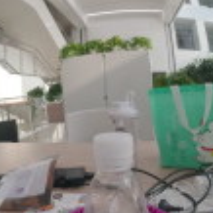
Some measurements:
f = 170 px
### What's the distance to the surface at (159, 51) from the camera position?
6.79 m

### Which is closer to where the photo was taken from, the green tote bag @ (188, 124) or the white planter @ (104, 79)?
the green tote bag

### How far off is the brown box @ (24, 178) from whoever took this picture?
0.41 m

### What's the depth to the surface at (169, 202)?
0.30 m

